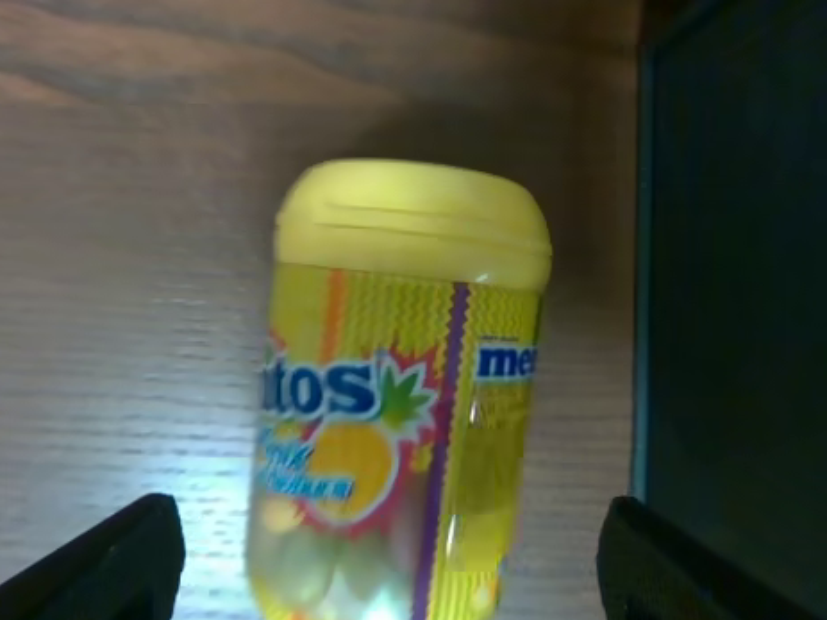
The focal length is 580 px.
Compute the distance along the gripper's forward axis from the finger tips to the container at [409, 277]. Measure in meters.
0.020 meters
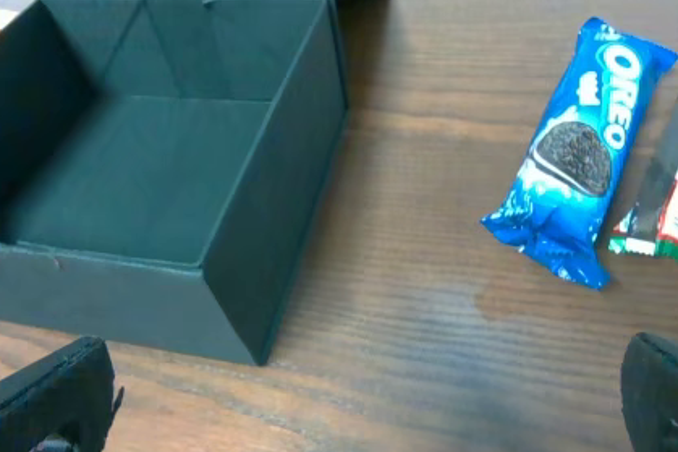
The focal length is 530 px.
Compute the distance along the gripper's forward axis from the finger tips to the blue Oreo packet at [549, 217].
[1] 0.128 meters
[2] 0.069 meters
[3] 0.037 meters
[1]
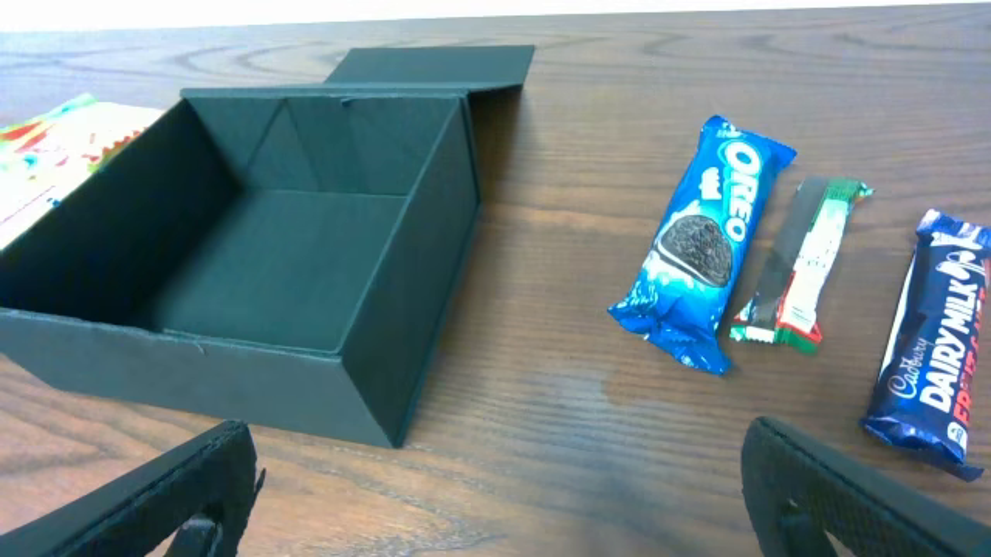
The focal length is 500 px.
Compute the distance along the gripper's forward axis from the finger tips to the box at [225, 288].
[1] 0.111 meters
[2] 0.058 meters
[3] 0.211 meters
[3]
